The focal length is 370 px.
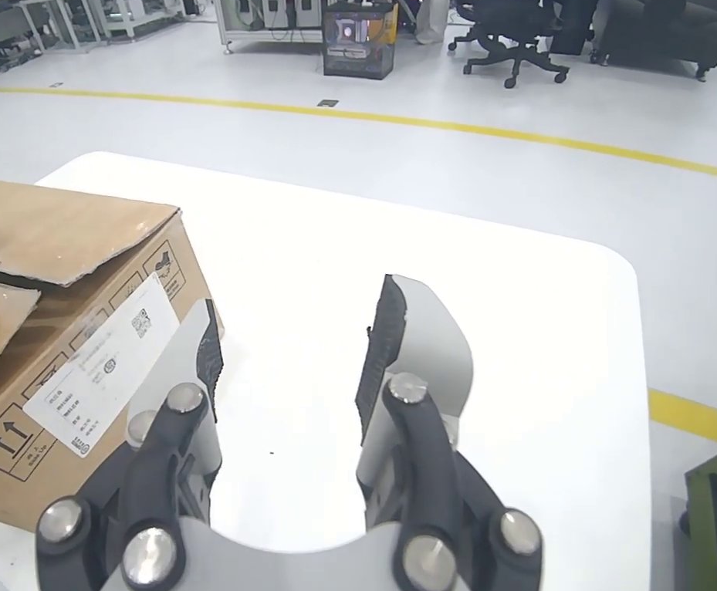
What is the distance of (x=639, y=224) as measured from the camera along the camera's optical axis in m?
1.536

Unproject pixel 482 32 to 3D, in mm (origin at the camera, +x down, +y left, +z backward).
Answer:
(-1721, -806, -2546)

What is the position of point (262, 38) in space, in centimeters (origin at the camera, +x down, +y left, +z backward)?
(-212.9, 79.8, -297.5)

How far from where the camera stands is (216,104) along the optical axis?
238.6 cm

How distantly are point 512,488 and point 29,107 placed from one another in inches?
154.26

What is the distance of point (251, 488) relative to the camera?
0.294m

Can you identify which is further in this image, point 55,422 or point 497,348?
point 497,348

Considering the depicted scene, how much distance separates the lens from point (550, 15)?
2.429 metres

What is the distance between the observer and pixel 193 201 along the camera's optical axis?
1.892 ft

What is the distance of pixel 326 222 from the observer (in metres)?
0.537

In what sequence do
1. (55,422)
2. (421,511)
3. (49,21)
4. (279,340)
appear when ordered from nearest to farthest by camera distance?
(421,511), (55,422), (279,340), (49,21)

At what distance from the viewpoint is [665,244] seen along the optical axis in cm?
146.1

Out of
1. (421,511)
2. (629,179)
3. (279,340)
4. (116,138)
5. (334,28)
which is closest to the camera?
(421,511)

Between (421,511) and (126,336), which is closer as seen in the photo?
(421,511)

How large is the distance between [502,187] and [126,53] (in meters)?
3.928

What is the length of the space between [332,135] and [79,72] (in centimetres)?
294.5

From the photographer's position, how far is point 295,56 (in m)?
3.000

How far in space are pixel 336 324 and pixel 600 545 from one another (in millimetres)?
291

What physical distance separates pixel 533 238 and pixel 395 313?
0.468 metres

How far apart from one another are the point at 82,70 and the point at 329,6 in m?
2.492

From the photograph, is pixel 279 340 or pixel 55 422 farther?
pixel 279 340

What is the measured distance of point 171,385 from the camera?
86mm

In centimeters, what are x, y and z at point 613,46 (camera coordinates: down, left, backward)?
(-172.2, -176.8, -273.5)
